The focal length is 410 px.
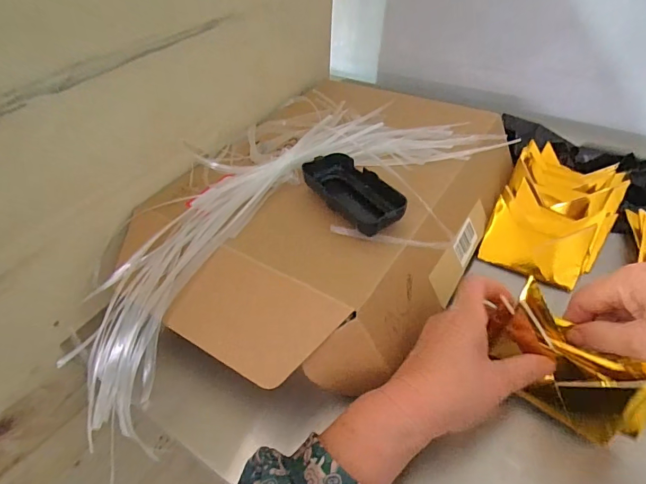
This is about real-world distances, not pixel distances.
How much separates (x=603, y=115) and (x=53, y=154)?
2.098 ft

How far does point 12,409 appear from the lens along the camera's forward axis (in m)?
0.385

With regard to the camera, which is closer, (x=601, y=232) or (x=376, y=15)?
(x=601, y=232)

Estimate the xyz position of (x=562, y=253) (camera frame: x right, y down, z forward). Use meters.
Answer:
(0.250, 0.013, 0.426)

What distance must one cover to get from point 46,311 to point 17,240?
7.9cm

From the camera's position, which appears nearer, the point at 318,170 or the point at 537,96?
the point at 318,170

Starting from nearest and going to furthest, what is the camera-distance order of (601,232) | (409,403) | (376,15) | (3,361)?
(409,403), (3,361), (601,232), (376,15)

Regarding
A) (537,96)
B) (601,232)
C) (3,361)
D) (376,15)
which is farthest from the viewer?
(376,15)

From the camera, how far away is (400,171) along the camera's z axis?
0.431 m

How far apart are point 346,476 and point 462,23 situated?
600 mm

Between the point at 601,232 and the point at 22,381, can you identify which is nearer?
the point at 22,381

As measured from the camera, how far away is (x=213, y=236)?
1.198 feet

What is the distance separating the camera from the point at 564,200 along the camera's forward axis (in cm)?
48.2

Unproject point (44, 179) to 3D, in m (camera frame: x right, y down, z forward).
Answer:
(-0.235, -0.053, 0.344)

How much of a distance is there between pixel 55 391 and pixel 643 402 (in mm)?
528

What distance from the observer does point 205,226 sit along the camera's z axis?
14.61 inches

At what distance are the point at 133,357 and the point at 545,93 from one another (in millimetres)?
603

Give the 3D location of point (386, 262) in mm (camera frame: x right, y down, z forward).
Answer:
(52, 17, 335)

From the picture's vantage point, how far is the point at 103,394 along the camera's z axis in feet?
1.202

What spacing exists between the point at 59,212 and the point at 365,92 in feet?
1.306

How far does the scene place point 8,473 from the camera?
1.338 ft

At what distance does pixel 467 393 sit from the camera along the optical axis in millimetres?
271

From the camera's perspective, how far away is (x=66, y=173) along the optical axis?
0.355 meters
